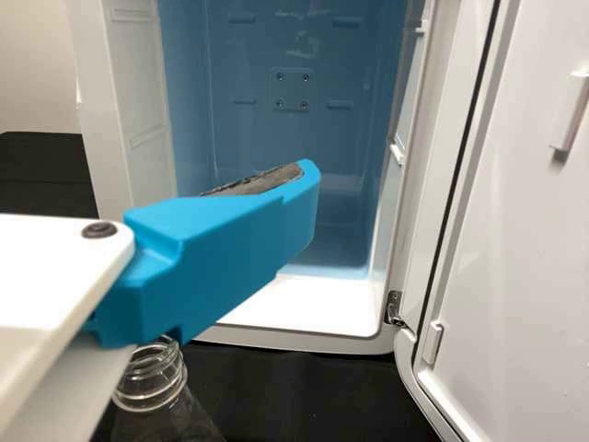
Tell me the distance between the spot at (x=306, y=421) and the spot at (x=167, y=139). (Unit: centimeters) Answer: Around 27.3 cm
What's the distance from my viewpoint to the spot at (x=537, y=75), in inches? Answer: Around 7.8 in
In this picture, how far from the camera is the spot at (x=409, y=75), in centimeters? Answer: Around 29.7 cm
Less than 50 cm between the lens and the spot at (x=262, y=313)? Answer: Yes
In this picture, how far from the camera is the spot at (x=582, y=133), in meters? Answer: Around 0.180 m
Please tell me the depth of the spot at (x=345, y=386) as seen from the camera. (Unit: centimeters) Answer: Around 34.1 cm
